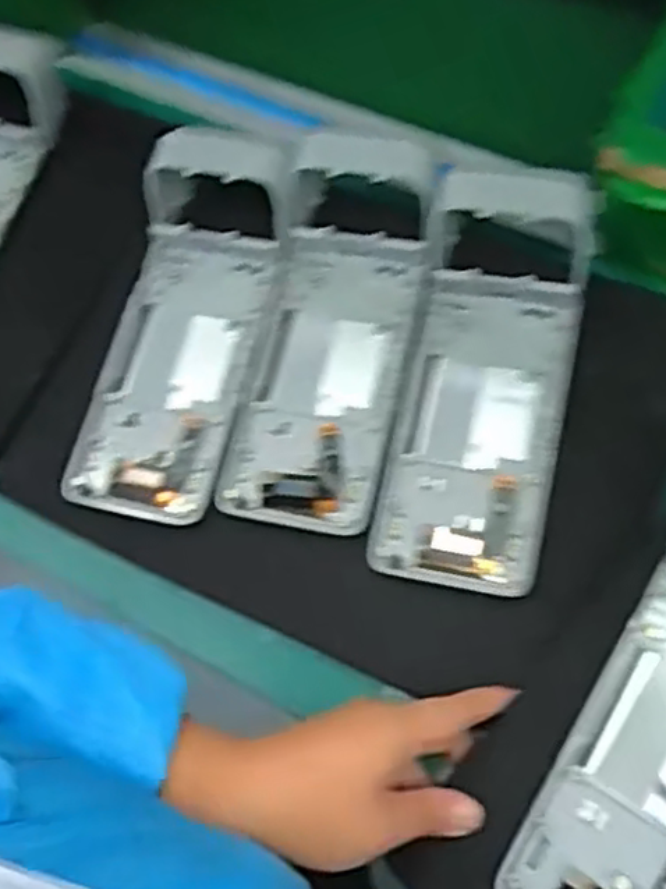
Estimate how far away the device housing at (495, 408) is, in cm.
46.8
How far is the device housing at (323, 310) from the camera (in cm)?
49.6
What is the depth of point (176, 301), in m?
0.487
